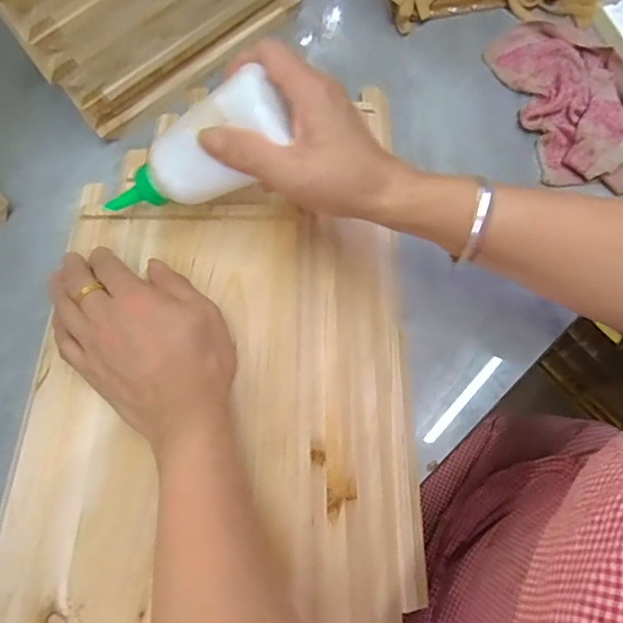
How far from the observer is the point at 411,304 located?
0.416m

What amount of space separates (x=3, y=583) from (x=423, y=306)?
14.19 inches

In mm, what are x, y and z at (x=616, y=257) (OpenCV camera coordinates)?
(194, -34, 302)

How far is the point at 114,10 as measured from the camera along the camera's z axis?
39.5cm

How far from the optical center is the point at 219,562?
234 mm

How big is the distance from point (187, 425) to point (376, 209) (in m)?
0.175

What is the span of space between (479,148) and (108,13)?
1.137 ft

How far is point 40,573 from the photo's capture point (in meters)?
0.322

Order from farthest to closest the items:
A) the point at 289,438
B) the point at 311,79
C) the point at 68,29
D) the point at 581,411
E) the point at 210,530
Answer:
the point at 581,411
the point at 68,29
the point at 289,438
the point at 311,79
the point at 210,530

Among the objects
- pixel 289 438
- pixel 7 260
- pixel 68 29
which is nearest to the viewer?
pixel 289 438

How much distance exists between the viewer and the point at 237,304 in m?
0.360

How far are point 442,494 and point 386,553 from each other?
147 millimetres

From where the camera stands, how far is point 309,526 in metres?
0.318

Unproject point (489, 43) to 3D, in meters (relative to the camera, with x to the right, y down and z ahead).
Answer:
(0.183, -0.276, 0.495)

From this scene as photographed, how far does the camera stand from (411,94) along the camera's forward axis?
49.6 cm

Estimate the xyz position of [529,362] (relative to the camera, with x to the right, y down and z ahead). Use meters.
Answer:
(0.182, 0.043, 0.401)

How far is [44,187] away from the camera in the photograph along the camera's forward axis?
18.94 inches

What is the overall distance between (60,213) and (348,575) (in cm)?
41.1

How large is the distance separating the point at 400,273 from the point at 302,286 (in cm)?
10.1

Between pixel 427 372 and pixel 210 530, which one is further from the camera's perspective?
pixel 427 372

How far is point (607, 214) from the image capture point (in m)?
0.304

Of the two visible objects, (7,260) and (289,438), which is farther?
(7,260)

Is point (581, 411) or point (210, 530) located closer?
point (210, 530)
